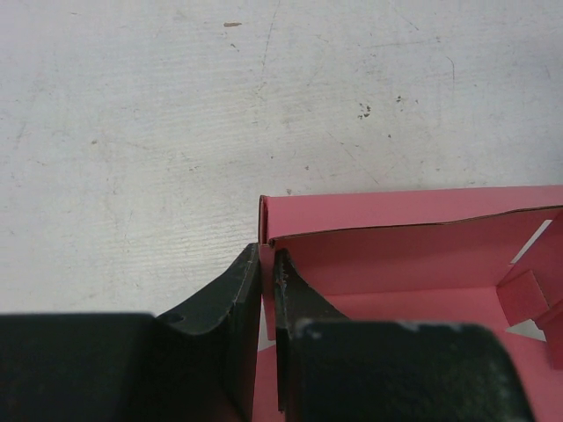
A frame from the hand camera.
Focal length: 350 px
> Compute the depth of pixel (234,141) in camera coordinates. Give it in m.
about 0.221 meters
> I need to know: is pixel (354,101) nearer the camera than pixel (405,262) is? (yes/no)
no
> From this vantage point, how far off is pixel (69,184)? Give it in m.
about 0.211 meters
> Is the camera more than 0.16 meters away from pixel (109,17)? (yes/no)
yes
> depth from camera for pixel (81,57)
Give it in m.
about 0.231 meters
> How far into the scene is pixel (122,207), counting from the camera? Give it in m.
about 0.209 meters
